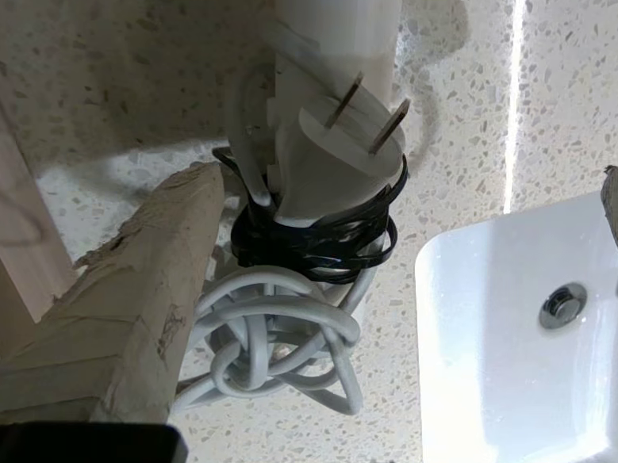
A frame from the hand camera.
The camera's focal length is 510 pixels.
Checking: how far is the hair dryer at (x=335, y=12) from my camera right now?
=> 138 millimeters.
How far is the speckled counter at (x=577, y=44) from me, looking through this camera?
=> 207 millimeters.
Let me know the depth of point (x=83, y=94).
=> 177 millimeters.
With point (x=262, y=365) as zero, what's the depth of point (x=554, y=166)?
=> 45 millimeters.
